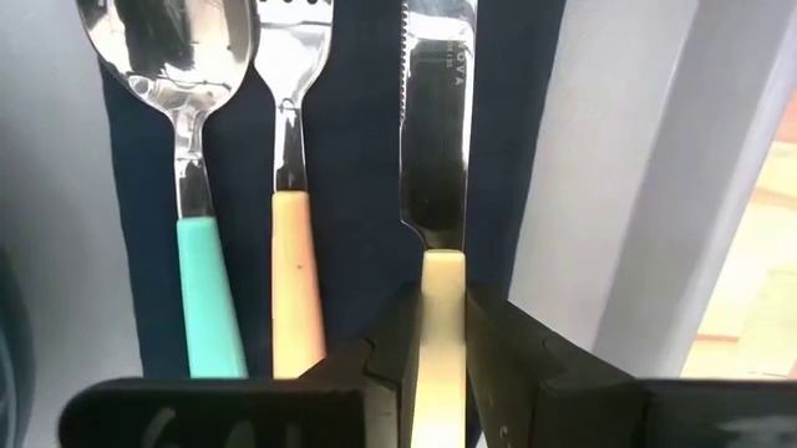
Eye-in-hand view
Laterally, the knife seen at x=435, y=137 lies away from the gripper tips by two millimetres left.
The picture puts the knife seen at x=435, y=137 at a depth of ninety-seven millimetres.
